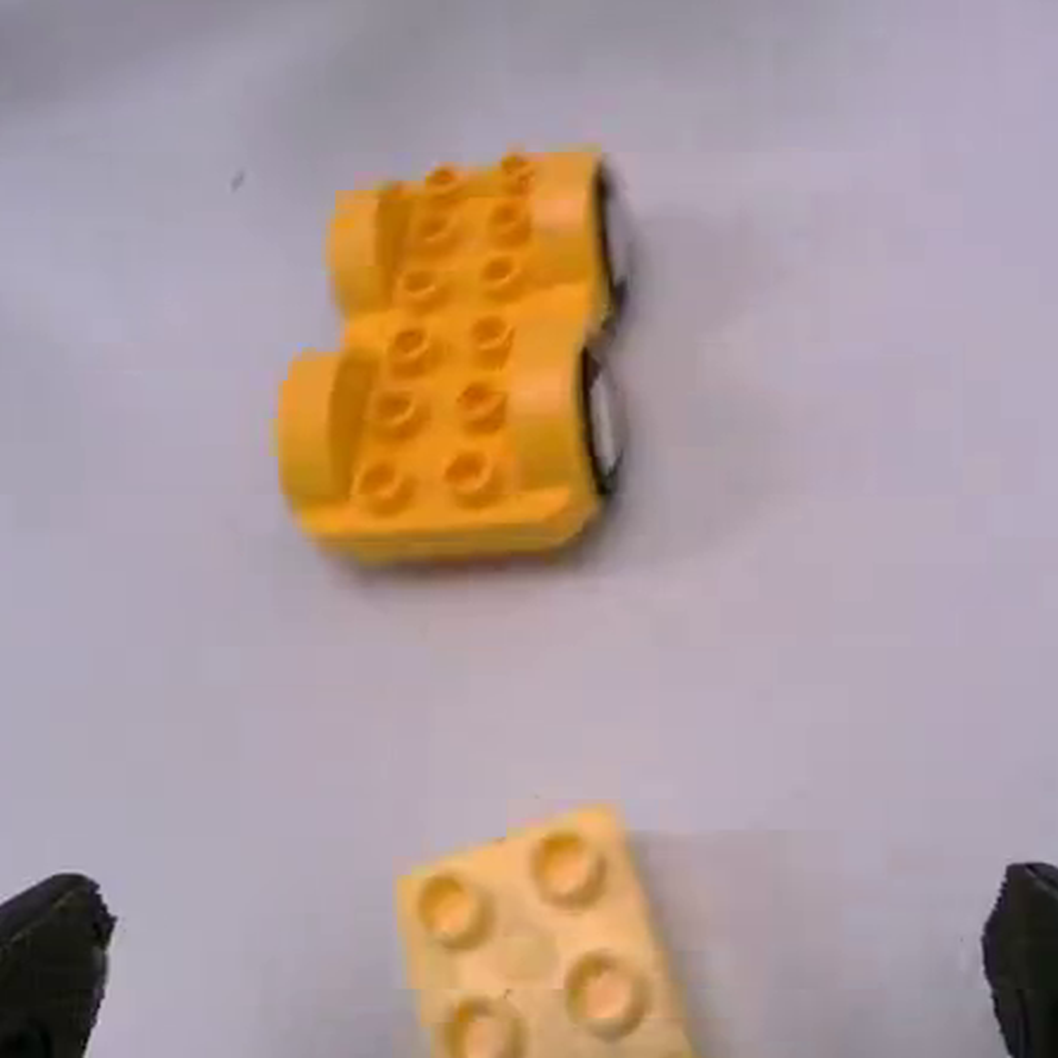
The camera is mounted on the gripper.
Compared to 5 in, is the yellow vehicle located at (457, 433) wider?
no
I want the one farther from the camera, the yellow block located at (536, 961) or the yellow vehicle located at (457, 433).
yellow vehicle
